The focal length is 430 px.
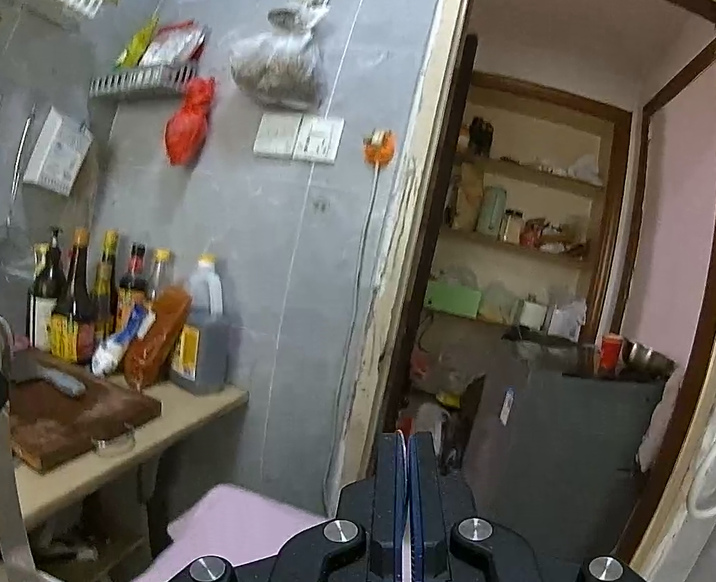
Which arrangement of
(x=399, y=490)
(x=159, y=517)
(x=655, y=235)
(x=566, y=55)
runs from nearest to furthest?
(x=399, y=490), (x=159, y=517), (x=655, y=235), (x=566, y=55)

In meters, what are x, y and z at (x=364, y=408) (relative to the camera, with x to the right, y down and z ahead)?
(0.011, 0.218, 0.776)

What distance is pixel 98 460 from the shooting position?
1.427 feet

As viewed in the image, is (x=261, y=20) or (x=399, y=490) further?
(x=261, y=20)

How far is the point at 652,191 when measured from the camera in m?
1.474

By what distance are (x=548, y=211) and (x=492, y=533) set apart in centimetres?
215.3

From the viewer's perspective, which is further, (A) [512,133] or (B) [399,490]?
(A) [512,133]

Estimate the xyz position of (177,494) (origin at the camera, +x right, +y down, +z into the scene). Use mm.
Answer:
(-438, 462, 857)

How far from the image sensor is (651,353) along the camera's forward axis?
3.454ft

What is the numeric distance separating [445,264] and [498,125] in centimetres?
78.5

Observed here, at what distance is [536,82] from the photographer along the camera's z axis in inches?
71.44

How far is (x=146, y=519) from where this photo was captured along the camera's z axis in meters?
0.760

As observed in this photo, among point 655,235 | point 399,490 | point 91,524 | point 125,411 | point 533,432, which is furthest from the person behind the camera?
point 655,235

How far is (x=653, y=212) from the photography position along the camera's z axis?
4.716 feet

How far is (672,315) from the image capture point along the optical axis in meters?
1.143

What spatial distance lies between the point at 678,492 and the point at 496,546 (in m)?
0.933

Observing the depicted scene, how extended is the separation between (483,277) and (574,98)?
1047 millimetres

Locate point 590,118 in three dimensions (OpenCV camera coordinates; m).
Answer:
(1.133, -0.905, 1.793)

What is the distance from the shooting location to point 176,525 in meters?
0.459

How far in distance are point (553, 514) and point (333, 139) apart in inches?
45.26

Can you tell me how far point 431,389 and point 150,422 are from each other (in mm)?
1392

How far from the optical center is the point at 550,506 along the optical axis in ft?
3.377

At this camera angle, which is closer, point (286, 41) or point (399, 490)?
point (399, 490)
